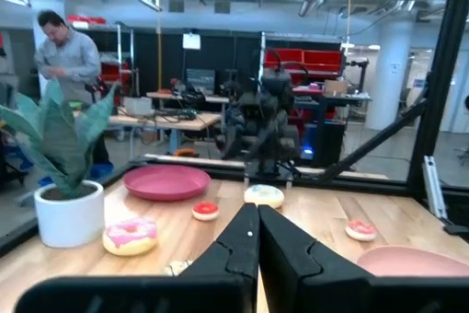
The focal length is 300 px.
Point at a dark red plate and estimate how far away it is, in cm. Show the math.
Pixel: (162, 183)
Endpoints: (124, 183), (209, 183)
Span in the image = 209 - 124 = 85 px
Actual span ≈ 18.6 cm
Depth = focal length × actual span / span in the image = 300 × 18.6 / 85 = 65.6 cm
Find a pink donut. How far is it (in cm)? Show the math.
Pixel: (130, 237)
Endpoints: (104, 246), (156, 230)
Span in the image = √((156 - 104)² + (246 - 230)²) = 54 px
Actual span ≈ 7.7 cm
Depth = focal length × actual span / span in the image = 300 × 7.7 / 54 = 42.8 cm
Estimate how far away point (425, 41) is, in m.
4.482
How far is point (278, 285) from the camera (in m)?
0.076
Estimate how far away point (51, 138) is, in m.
0.383
